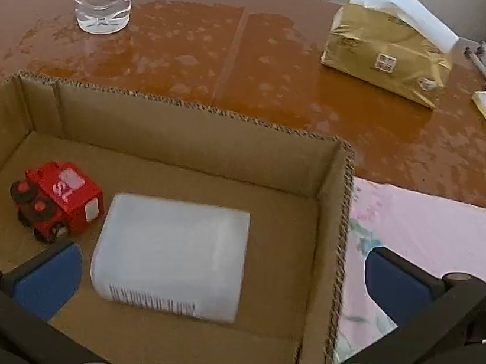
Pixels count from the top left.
Which horizontal direction in the camera image points from the red toy train toward the gold tissue pack: left or right? Answer: right
If I tell someone standing where the camera is to look left of the gold tissue pack to find the red toy train, is that correct advice? Answer: yes
Would the red toy train need a longer hook than the gold tissue pack to pull it in to the camera? Answer: no
Would the red toy train need a longer hook than the gold tissue pack to pull it in to the camera? Answer: no
